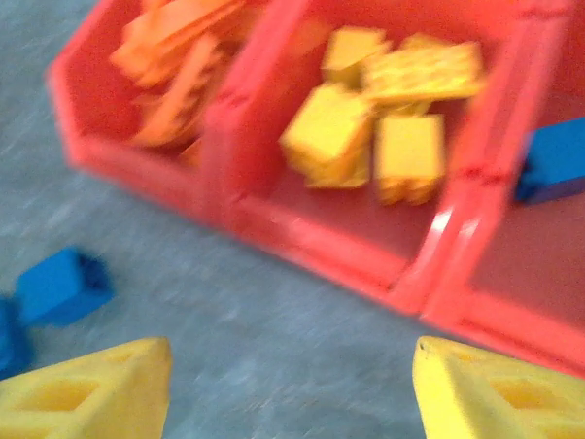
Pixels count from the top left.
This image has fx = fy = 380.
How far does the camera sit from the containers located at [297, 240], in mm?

It's roughly 202 mm from the lens.

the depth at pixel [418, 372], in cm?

Looks like 9.2 cm.

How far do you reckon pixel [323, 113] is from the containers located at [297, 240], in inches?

Estimated: 2.7 in.

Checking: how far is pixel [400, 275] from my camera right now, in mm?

180 mm.

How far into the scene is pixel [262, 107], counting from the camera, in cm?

It's about 19.6 cm away.

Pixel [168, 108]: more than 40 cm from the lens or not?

no

